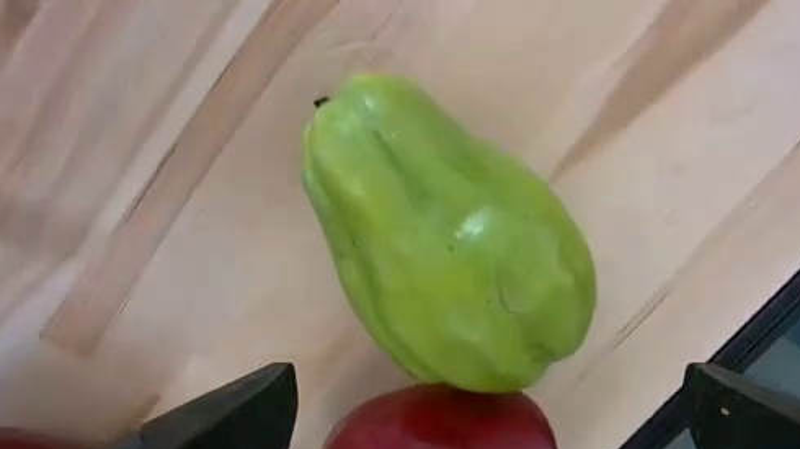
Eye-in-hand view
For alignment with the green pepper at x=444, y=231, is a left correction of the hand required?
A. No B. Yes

B

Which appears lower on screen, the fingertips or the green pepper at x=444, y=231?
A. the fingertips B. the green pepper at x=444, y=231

A

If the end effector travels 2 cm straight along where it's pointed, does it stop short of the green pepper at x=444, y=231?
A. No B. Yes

B

